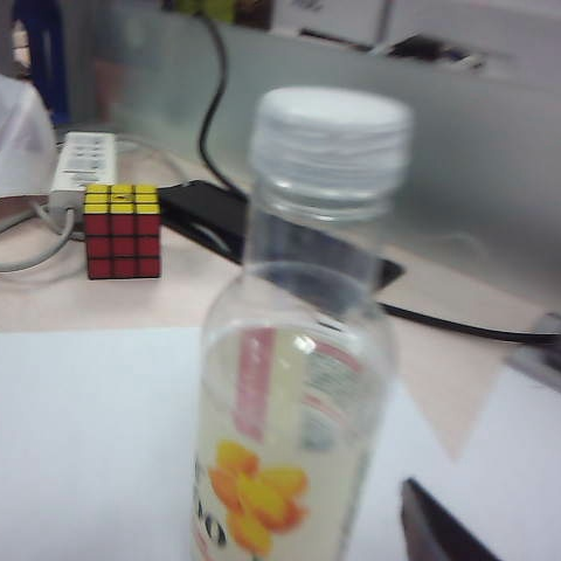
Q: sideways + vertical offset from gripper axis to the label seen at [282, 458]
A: 2.2 centimetres to the right, 4.6 centimetres down
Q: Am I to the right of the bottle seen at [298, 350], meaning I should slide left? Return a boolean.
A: False
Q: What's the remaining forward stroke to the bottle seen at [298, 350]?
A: 5.7 centimetres
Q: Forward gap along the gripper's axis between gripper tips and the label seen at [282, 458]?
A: 4.4 centimetres
